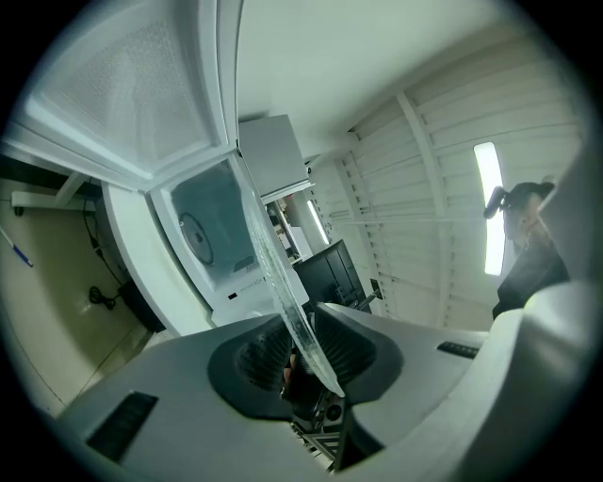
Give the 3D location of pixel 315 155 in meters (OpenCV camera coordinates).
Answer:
(0.148, -1.079, 1.693)

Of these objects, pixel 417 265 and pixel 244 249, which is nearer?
pixel 244 249

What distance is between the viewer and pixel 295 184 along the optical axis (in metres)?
0.947

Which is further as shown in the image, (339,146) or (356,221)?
(356,221)

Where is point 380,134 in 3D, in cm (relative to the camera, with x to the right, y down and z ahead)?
(105.0, -144.1, 155.8)

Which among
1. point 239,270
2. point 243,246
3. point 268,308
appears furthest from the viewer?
point 243,246

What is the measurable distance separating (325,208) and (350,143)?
1.936 m

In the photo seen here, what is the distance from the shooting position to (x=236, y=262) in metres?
0.500

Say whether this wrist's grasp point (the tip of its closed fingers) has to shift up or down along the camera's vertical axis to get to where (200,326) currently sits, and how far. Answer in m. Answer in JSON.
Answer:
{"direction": "down", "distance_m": 0.144}

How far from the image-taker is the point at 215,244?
485 mm

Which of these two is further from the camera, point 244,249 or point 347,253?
point 347,253

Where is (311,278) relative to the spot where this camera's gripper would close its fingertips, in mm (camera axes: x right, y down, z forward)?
(59, 295, 1111)

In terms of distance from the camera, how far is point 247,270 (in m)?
0.369

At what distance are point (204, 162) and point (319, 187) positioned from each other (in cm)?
342.9

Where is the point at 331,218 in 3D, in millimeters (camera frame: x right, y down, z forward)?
(709, -513, 3613)

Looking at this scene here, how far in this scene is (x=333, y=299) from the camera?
1.252 meters

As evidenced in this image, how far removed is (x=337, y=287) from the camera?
4.085ft

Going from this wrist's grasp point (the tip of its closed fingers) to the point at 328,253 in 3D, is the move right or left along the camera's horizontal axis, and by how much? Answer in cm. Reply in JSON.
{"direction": "right", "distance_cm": 22.2}

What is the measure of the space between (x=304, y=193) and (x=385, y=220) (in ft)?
7.880

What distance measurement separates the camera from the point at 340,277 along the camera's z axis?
1314 millimetres

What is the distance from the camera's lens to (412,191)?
1.611m

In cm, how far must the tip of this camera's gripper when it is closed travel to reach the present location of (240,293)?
28.9

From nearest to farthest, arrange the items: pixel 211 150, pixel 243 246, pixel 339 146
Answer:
pixel 211 150 → pixel 243 246 → pixel 339 146

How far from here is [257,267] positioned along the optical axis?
1.160 feet

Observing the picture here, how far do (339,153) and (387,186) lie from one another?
36.76 inches

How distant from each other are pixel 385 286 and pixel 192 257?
12.091ft

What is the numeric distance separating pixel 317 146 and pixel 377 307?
4147 millimetres
